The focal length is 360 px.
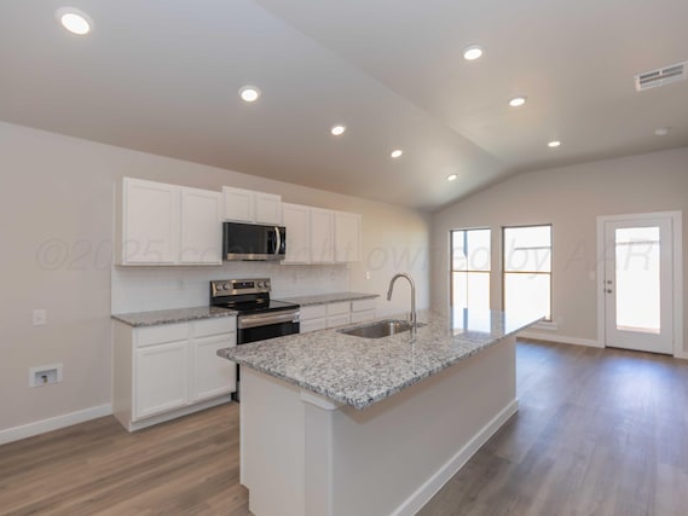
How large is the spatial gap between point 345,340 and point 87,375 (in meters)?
2.52

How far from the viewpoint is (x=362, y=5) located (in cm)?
224

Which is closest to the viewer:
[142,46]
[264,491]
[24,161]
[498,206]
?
[264,491]

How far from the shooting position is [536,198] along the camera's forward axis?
627cm

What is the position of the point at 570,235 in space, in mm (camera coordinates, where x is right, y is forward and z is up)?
(3722, 5920, 378)

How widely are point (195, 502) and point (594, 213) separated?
20.9ft

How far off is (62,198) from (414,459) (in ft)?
11.1

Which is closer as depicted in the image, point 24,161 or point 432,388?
point 432,388

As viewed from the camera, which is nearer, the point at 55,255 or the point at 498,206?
the point at 55,255

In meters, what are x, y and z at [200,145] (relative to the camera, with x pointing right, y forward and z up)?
(-1.42, 3.55, 1.11)

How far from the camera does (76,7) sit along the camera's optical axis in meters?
2.05

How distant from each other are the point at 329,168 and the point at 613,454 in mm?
3904

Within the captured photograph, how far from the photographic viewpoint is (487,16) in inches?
92.3

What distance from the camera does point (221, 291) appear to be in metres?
3.92

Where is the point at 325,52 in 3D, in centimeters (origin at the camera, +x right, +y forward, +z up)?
(-14, 273, 156)

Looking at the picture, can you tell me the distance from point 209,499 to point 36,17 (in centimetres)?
299

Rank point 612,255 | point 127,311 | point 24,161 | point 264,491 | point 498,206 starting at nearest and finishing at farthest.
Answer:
point 264,491 < point 24,161 < point 127,311 < point 612,255 < point 498,206

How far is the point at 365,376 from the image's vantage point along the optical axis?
62.3 inches

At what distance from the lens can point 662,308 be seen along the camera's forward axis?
5156 mm

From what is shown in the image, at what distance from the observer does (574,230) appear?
5865 millimetres

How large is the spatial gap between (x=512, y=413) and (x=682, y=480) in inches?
45.6

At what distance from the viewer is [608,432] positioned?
295 cm

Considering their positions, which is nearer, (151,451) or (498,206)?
(151,451)
